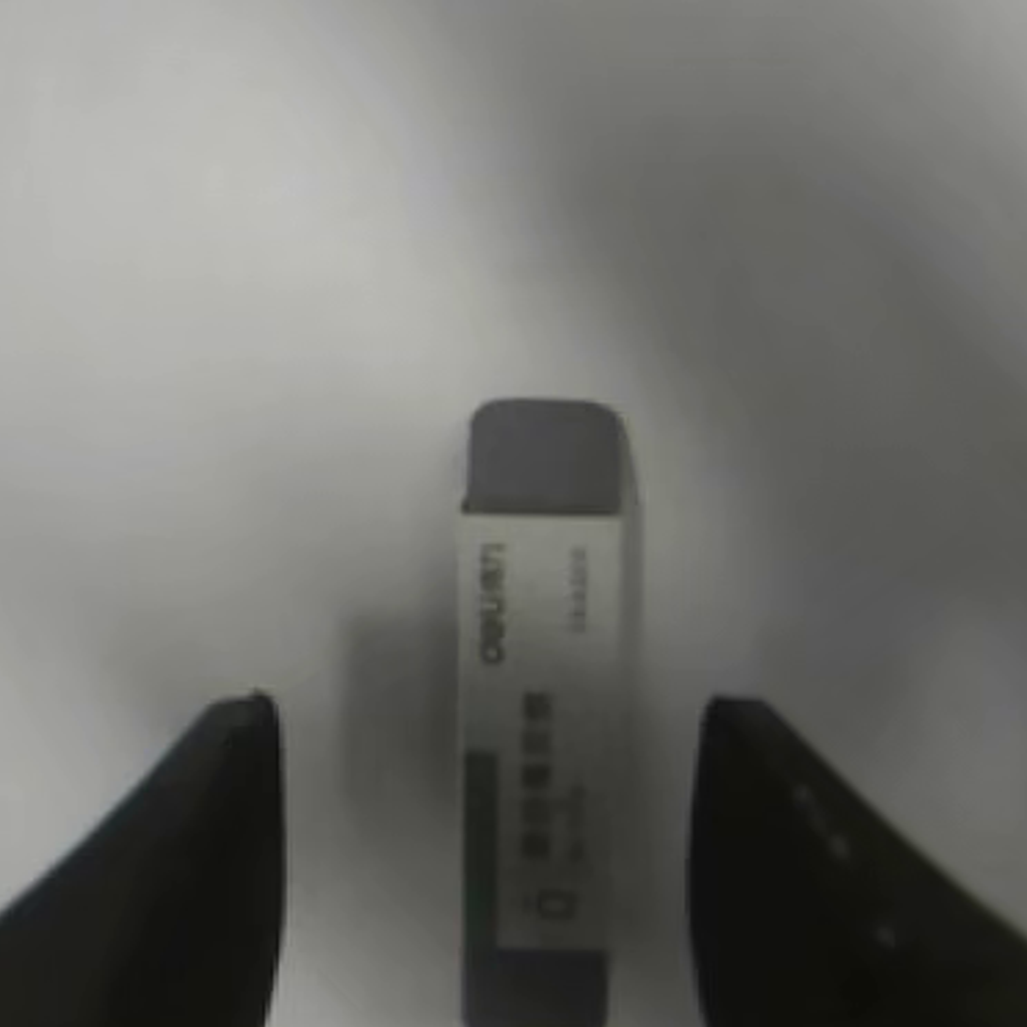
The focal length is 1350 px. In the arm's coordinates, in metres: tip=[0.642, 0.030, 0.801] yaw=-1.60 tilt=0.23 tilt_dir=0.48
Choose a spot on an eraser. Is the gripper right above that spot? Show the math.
Eraser: pixel (539, 749)
Where the gripper would land: (507, 740)
Offset right in the image: about 0.004 m
Offset up in the image: about 0.000 m
Image right, in the arm's axes = (cos(yaw), sin(yaw)) = (cos(-1.60), sin(-1.60)) = (-0.029, -1.000)
Image up, in the arm's axes = (-sin(yaw), cos(yaw)) = (1.000, -0.029)
Move = offset right * image right + offset up * image up = 0.004 * (-0.029, -1.000) + 0.000 * (1.000, -0.029) = (0.000, -0.004) m
Target = tip + move = (0.642, 0.030) + (0.000, -0.004) = (0.642, 0.026) m
Distance to move = sqrt(0.000^2 + (-0.004)^2) = 0.004 m
Lined up (within 0.02 m)? 0.004 < 0.02, so yes
